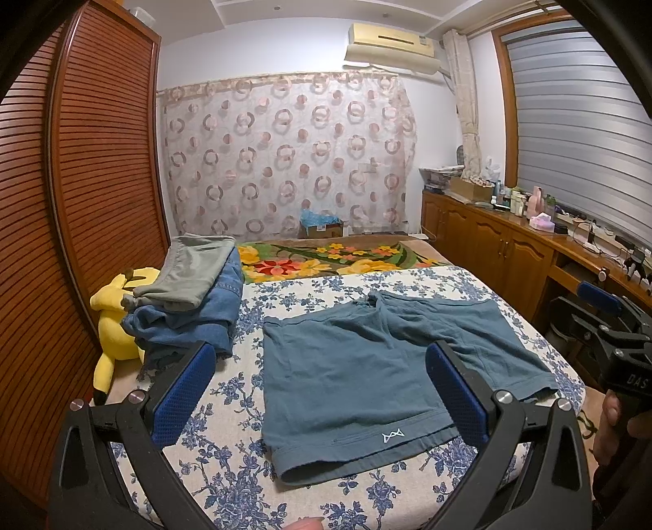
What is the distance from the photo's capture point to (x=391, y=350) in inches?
12.87

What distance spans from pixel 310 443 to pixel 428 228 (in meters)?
2.274

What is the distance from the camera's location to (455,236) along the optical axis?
1764 mm

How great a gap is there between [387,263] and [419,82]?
1.845 meters

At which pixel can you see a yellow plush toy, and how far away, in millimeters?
(114, 322), 482 millimeters

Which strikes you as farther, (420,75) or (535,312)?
(420,75)

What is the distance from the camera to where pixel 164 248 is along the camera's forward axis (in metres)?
1.135

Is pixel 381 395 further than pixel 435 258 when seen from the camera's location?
No

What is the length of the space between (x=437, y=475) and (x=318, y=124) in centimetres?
216.6

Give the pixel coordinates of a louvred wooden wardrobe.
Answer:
(61,204)

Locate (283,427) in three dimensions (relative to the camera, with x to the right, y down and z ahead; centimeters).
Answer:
(-3.7, 15.5, 22.7)

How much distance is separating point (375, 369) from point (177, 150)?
224.4 centimetres

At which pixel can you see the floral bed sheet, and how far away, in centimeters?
[228,457], 19.7 centimeters

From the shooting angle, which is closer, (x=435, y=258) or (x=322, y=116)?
(x=435, y=258)

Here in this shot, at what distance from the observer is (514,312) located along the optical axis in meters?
0.374

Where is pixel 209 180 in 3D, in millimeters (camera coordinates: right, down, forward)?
(-912, -797, 1869)

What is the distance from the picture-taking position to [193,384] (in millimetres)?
86

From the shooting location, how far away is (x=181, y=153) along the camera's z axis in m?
1.732

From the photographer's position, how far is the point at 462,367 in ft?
0.266

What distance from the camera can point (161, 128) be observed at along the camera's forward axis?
1606mm
